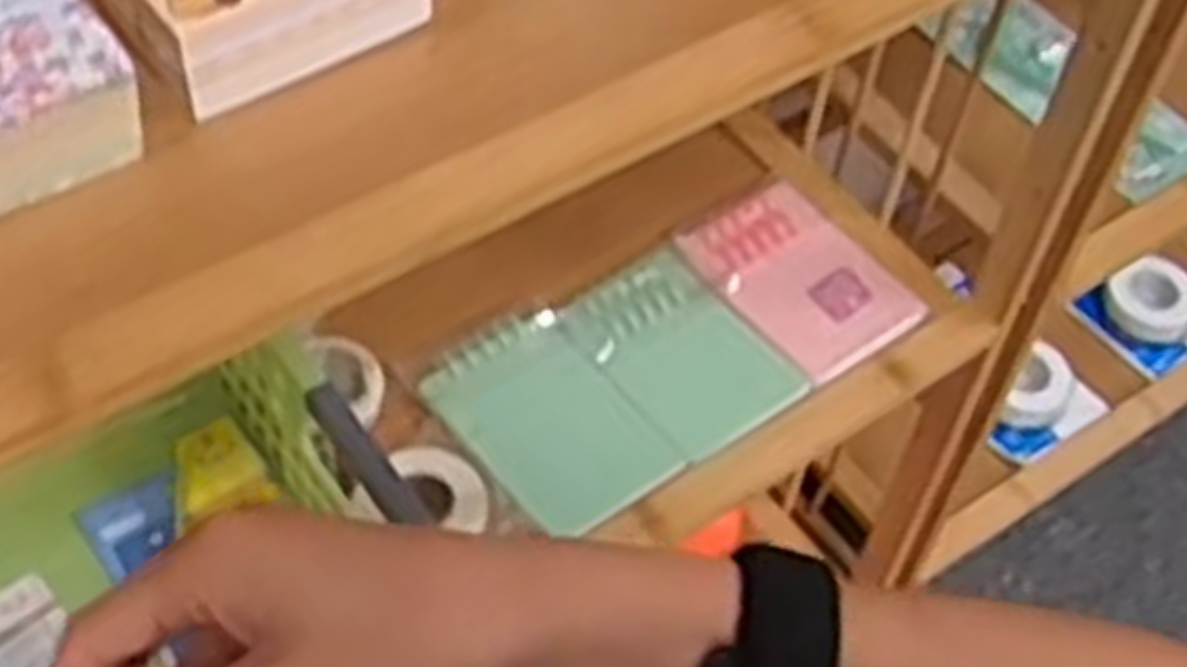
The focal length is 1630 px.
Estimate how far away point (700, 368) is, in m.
0.771
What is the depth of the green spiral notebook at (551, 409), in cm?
73.9
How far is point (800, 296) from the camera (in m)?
0.802
